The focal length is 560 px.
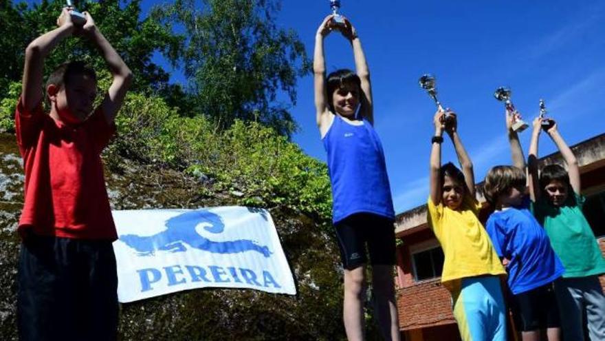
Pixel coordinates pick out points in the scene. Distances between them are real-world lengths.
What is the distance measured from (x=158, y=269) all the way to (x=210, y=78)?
15.7 m

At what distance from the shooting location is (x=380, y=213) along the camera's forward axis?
263cm

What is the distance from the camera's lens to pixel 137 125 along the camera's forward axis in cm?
631

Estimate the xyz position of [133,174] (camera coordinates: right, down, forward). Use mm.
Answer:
(-1517, 37, 5008)

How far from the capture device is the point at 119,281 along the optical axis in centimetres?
377

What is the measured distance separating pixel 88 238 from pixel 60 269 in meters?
0.16

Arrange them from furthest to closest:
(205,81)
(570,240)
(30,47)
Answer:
(205,81), (570,240), (30,47)

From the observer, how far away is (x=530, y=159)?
4039mm

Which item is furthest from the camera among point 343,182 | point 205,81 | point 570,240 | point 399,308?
point 205,81

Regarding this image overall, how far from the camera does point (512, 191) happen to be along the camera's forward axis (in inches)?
152

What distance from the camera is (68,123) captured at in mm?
2453

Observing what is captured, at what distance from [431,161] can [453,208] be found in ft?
1.43

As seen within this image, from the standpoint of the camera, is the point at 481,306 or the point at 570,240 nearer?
the point at 481,306

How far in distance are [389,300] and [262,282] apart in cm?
165

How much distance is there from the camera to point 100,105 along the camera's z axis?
259cm

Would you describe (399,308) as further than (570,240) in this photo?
Yes

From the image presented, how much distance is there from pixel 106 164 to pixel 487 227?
3.26m

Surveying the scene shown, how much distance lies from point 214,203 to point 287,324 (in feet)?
4.44

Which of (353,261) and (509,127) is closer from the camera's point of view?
(353,261)

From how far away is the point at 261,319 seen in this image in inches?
155

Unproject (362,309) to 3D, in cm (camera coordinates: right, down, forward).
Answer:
(28, 64, 256)

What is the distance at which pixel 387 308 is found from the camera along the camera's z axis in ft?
8.79

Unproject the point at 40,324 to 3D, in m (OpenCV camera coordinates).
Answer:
(-0.96, 0.57, 2.05)
